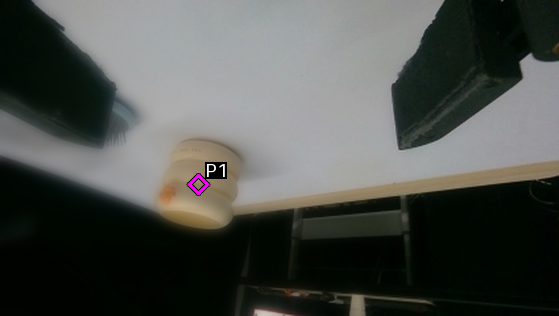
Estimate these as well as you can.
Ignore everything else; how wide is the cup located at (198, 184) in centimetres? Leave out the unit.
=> 9.8
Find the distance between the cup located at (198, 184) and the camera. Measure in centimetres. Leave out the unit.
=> 35.4
